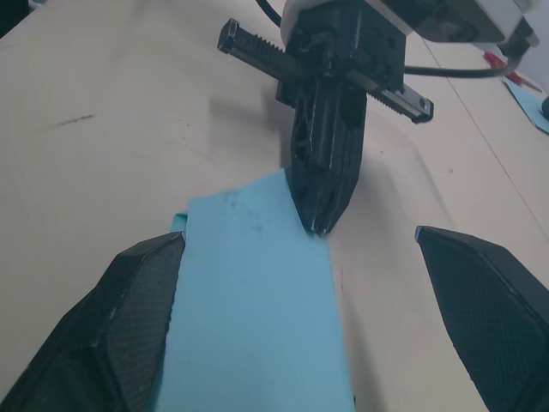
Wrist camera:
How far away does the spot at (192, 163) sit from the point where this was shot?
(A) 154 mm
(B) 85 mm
A
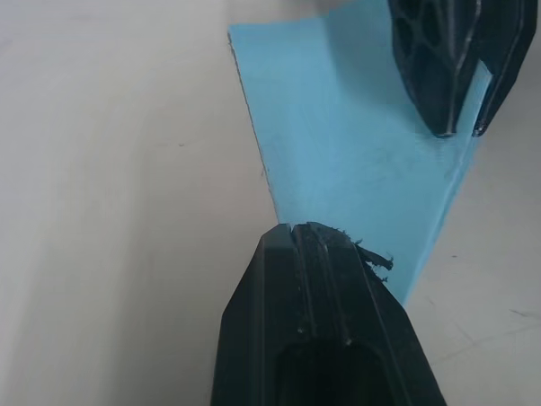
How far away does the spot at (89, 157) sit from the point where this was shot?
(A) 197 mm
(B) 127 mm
B
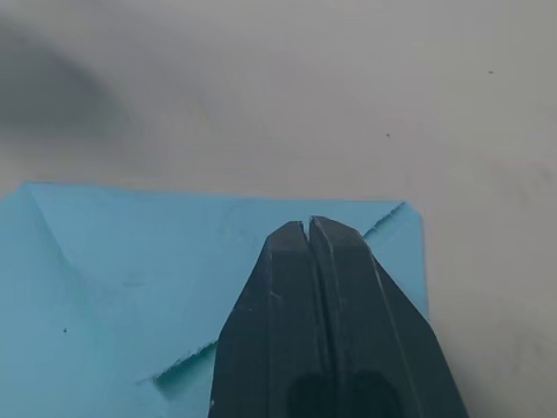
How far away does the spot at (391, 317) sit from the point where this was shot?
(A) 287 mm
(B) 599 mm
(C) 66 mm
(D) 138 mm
C
